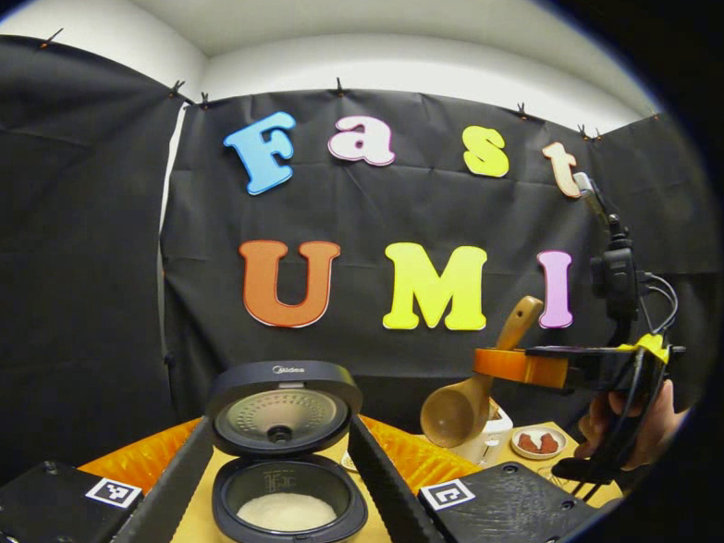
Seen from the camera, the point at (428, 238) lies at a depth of 90.5 centimetres.
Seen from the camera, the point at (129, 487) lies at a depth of 4.4 centimetres.
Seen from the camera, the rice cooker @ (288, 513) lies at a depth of 30.7 centimetres.
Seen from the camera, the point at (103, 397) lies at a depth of 49.6 centimetres.
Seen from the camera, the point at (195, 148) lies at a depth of 85.1 centimetres.
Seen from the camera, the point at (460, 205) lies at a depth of 90.8 centimetres.
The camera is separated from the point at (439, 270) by 89.3 centimetres.
